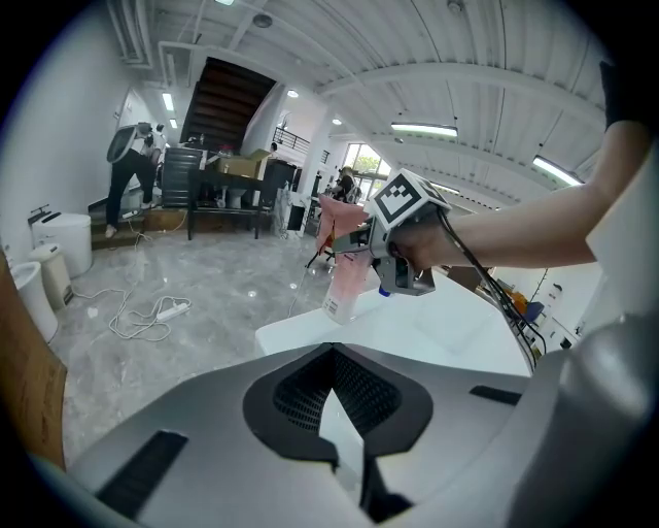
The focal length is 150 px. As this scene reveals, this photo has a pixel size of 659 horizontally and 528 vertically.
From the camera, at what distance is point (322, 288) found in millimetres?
1559

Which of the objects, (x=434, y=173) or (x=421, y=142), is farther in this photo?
(x=434, y=173)

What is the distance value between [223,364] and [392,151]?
552.9cm

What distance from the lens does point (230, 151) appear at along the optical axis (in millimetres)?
1889

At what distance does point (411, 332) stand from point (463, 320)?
454 millimetres

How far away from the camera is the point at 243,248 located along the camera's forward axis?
1820mm

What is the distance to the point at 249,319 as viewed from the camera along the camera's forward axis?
93.3 cm

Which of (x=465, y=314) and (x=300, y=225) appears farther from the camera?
(x=300, y=225)

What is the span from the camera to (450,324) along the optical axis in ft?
3.456

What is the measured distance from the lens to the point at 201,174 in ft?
4.554

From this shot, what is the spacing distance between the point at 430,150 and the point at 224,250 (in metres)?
4.675

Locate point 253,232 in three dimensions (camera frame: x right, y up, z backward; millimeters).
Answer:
(-1266, 551, -2434)

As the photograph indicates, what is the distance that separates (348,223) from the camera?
137.8 centimetres

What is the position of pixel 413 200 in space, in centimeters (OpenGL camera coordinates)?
(10.0, 7.7, -16.5)

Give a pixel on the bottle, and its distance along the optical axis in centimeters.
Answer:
[344,284], 31.6 centimeters

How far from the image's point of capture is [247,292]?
1150mm

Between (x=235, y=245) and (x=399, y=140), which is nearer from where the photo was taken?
(x=235, y=245)

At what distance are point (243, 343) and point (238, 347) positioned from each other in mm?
35
